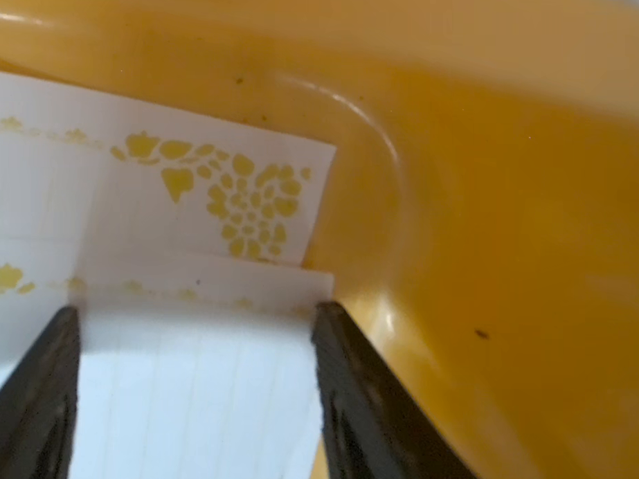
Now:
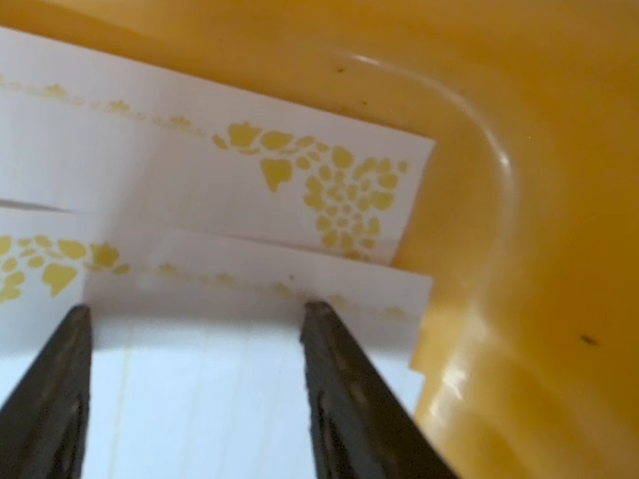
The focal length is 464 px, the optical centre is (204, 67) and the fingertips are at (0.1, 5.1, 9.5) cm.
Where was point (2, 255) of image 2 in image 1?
out of view
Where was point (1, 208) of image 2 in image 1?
out of view
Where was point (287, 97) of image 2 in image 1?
[185, 106]
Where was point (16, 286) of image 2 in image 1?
out of view
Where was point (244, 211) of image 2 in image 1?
[147, 222]
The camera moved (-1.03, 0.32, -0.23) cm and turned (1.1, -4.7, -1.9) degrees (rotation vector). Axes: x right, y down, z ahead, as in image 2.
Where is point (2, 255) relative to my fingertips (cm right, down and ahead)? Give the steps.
Same point in image 1: out of view, so can't triangulate
Estimated depth: about 8.9 cm
Right of the camera: about -3.9 cm
Down from the camera: about 3.4 cm
From the fingertips = (right, down, depth) - fingertips = (-3.9, 3.4, 8.9) - (0.1, 5.1, 9.5) = (-4.0, -1.7, -0.6) cm
Between the fingers? maybe
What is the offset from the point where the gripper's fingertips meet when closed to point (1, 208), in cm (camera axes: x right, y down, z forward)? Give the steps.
Same point in image 1: out of view, so can't triangulate
Estimated depth: about 8.8 cm
Right of the camera: about -3.8 cm
Down from the camera: about 2.5 cm
From the fingertips = (right, down, depth) - fingertips = (-3.8, 2.5, 8.8) - (0.1, 5.1, 9.5) = (-3.9, -2.6, -0.7) cm
Between the fingers? no
